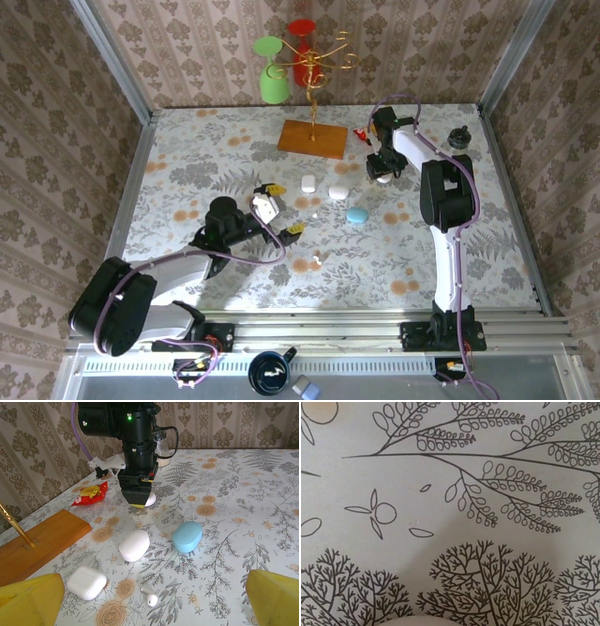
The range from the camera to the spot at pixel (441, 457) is 0.084 m.
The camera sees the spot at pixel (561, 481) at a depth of 0.091 m.
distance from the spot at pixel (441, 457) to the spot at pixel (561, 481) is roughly 0.033 m
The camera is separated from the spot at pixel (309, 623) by 0.086 m.
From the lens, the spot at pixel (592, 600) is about 0.101 m away.
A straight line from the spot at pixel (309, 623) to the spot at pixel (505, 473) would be 0.068 m long.
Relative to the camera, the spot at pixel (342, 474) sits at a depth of 0.080 m.
